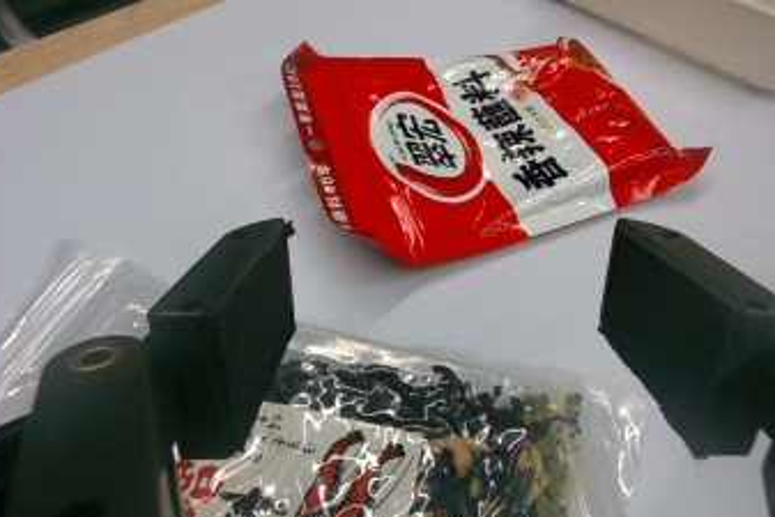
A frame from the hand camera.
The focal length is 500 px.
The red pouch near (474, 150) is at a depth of 29.4 centimetres.
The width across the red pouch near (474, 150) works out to 20.5 centimetres.
